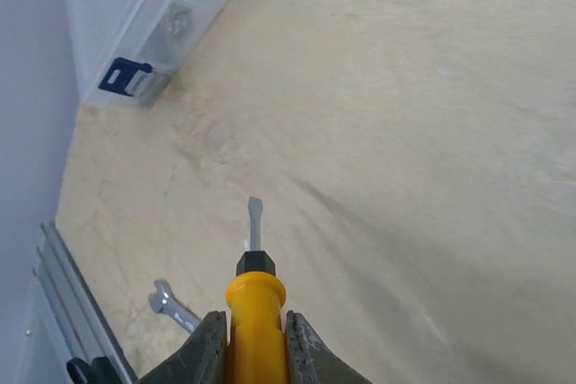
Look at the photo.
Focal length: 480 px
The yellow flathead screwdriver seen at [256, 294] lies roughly 17 mm from the fingertips.
